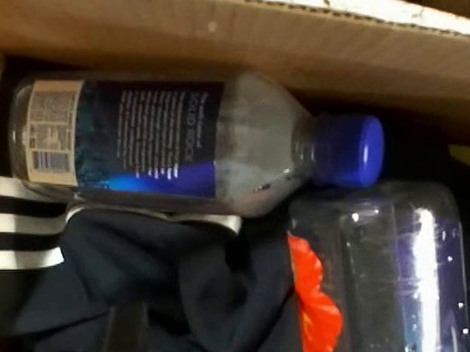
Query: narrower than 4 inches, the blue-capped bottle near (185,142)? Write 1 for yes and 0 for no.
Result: 1
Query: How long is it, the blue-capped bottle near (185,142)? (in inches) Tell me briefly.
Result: Around 7.0 inches long.
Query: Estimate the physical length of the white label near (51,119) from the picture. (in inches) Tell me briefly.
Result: Roughly 1.9 inches.
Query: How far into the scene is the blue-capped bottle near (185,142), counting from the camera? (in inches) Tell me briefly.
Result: Around 11.2 inches.
